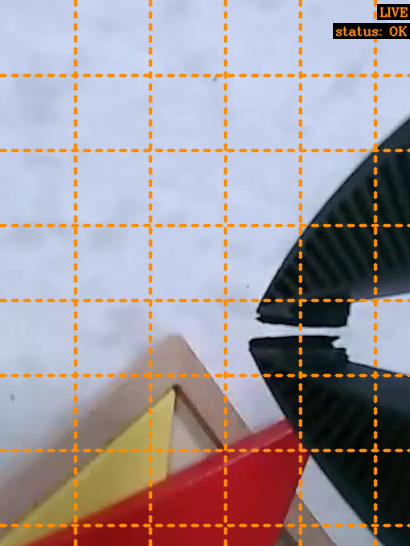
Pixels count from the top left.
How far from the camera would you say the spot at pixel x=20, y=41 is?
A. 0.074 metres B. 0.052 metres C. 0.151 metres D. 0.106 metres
C
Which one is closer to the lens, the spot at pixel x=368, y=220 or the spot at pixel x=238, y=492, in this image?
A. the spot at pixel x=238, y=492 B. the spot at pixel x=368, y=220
B
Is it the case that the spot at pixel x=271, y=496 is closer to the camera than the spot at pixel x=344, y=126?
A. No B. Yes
B
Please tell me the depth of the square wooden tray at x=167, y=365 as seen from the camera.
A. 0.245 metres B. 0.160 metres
B
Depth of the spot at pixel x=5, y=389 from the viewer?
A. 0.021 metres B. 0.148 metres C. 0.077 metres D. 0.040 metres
B
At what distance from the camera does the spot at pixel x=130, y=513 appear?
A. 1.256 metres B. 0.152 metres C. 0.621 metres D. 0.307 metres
B
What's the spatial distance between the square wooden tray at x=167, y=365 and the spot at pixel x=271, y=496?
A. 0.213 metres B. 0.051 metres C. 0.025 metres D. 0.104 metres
B
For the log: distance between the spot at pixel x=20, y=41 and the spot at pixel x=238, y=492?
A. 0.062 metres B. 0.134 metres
B
